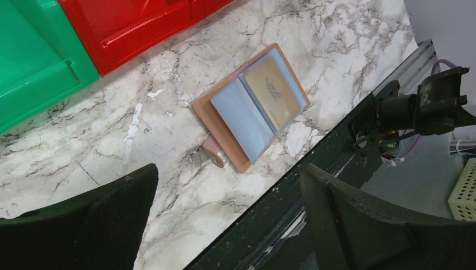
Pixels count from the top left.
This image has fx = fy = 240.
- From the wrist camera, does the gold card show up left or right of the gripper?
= right
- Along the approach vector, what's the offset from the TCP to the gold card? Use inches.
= 7.1
